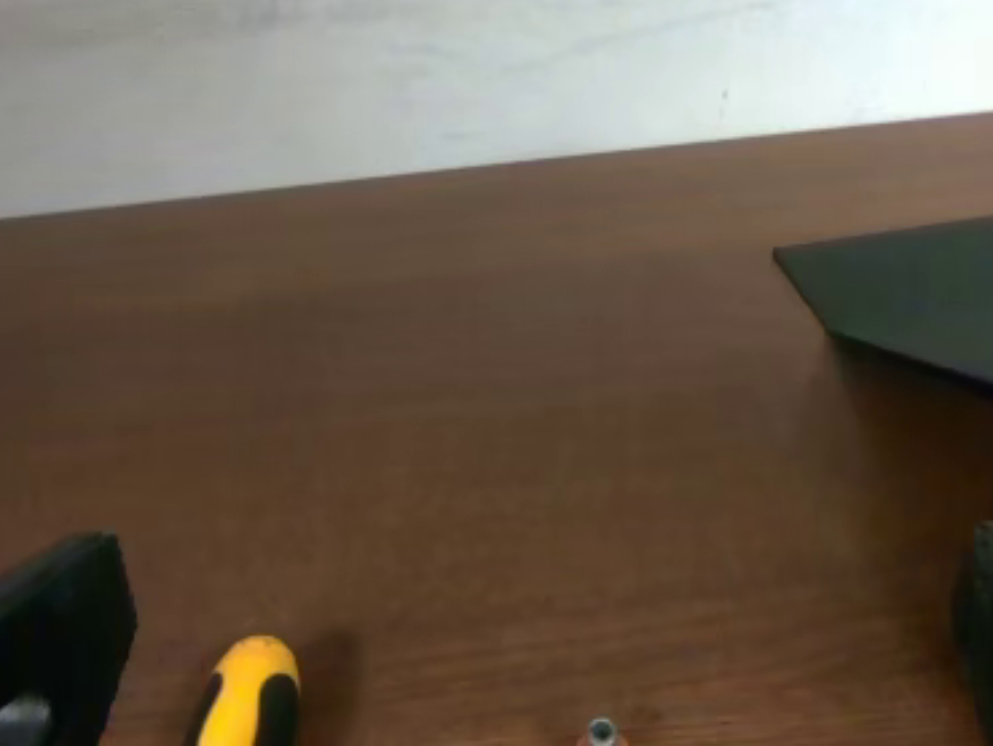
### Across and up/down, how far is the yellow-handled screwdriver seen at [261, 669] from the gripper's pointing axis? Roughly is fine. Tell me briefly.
It's 8 cm left and 14 cm down.

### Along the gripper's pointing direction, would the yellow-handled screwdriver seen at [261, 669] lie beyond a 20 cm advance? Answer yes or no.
no

